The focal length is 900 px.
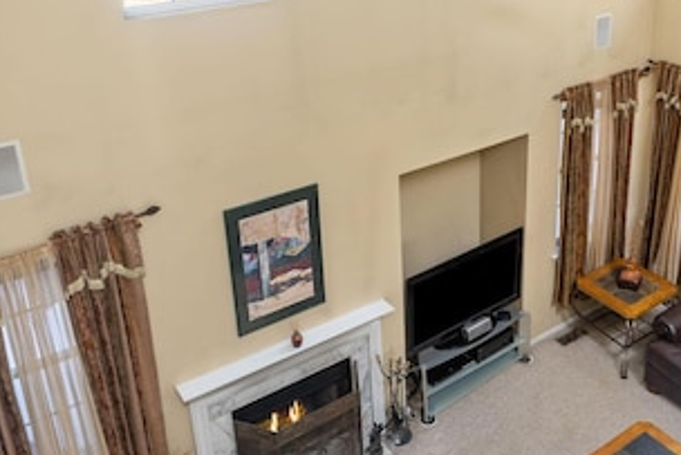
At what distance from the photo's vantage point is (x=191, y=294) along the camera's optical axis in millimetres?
5725

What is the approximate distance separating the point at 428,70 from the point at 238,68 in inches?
57.6

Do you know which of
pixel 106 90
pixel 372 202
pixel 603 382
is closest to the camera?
pixel 106 90

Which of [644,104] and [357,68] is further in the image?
[644,104]

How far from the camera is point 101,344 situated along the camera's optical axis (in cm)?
546

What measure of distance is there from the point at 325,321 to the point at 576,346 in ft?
9.14

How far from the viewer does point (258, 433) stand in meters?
6.18

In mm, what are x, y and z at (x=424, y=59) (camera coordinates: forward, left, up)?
(6124, -578, 1139)

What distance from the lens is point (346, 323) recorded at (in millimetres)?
6459

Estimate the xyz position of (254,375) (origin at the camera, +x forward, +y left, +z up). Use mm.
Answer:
(6118, 570, -999)

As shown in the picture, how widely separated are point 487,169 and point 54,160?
12.0 ft

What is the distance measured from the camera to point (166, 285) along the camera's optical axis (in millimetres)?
5610

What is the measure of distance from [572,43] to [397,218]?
6.61 ft

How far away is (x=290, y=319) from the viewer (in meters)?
6.25

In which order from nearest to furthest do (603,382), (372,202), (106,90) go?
(106,90), (372,202), (603,382)

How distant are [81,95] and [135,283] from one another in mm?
1145

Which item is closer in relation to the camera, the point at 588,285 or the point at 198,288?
the point at 198,288

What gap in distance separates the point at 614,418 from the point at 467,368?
4.25ft

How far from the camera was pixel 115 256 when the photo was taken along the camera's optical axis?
529cm

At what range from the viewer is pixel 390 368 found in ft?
22.8

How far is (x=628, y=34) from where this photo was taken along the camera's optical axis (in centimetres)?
729

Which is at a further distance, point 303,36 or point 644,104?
point 644,104

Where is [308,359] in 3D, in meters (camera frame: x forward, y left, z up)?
(6.38, 0.22, -0.94)
